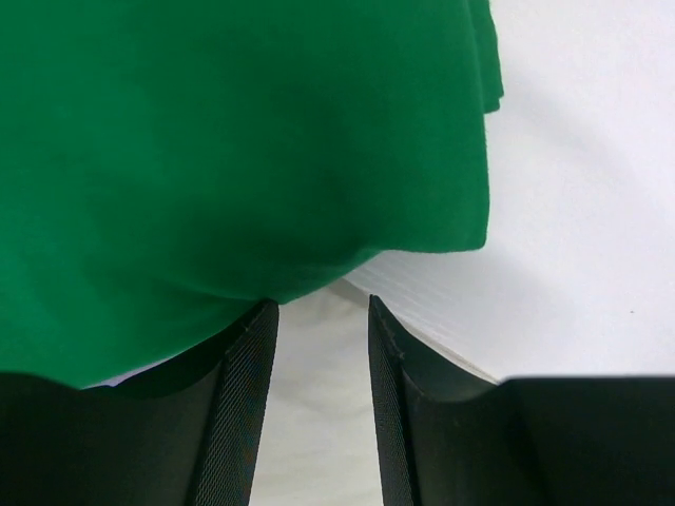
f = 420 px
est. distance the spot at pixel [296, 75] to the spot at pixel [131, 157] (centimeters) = 4.8
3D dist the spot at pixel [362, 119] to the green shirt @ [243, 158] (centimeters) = 3.5
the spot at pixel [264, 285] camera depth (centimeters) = 13.3
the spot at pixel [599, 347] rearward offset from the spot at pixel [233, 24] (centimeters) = 12.5
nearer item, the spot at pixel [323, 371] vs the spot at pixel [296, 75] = spot at pixel [296, 75]
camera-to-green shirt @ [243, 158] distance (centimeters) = 11.3
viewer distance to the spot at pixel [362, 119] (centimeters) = 11.6
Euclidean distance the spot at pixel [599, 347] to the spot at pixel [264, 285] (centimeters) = 19.5
